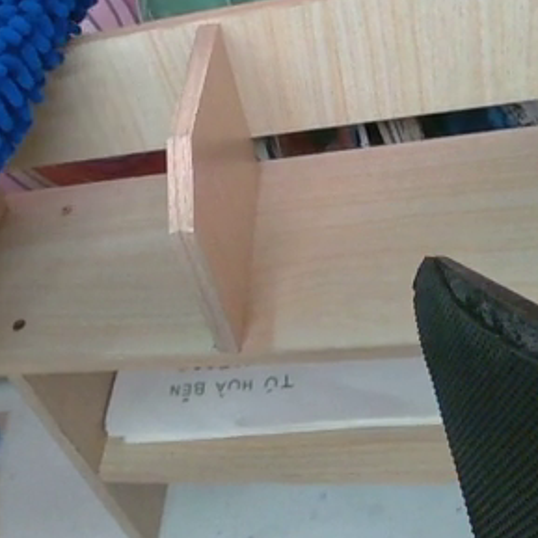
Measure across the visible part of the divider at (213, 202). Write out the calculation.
Actual size: about 16.7 cm
Endpoints: (208, 27), (218, 348)
Size in pixels = sqrt((218 - 208)^2 + (348 - 27)^2) = 321 px
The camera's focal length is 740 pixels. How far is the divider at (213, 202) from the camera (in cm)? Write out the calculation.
Depth = focal length * actual size / size in pixels = 740 * 16.7 / 321 = 38.5 cm
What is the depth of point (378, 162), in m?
0.438
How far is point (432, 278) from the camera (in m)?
0.142
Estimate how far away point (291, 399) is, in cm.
46.7
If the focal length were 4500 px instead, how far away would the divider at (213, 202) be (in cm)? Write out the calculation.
Depth = focal length * actual size / size in pixels = 4500 * 16.7 / 321 = 234.1 cm
